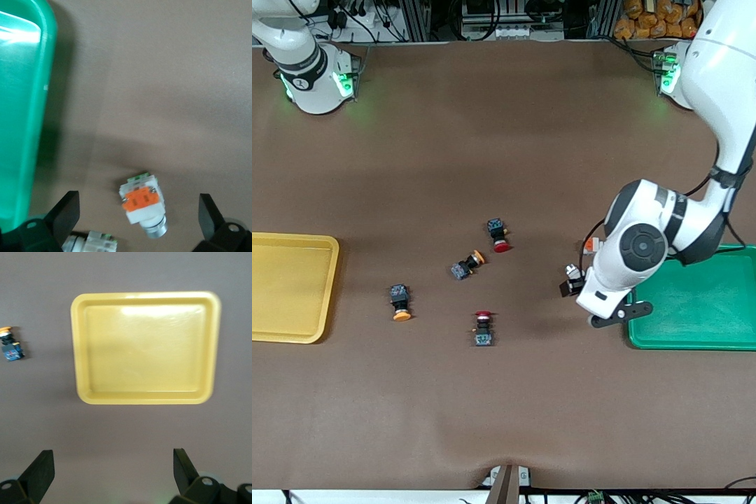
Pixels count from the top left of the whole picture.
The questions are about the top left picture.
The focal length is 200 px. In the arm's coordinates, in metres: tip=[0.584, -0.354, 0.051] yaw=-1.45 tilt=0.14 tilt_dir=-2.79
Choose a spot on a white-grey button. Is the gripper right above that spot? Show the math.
White-grey button: at (142, 202)
Spot straight below the gripper: (140, 185)
Error right in the image ≈ 0.001 m
Error up in the image ≈ -0.014 m
Image right, in the arm's axes = (cos(yaw), sin(yaw)) = (cos(-1.45), sin(-1.45)) = (0.121, -0.993)
Image up, in the arm's axes = (-sin(yaw), cos(yaw)) = (0.993, 0.121)
Move = error right * image right + error up * image up = 0.001 * (0.121, -0.993) + (-0.014) * (0.993, 0.121) = (-0.014, -0.003) m
Target = tip + move = (0.584, -0.354) + (-0.014, -0.003) = (0.570, -0.357) m
Distance to move = sqrt((-0.014)^2 + (-0.003)^2) = 0.014 m
Lined up (within 0.02 m)? 0.014 < 0.02, so yes
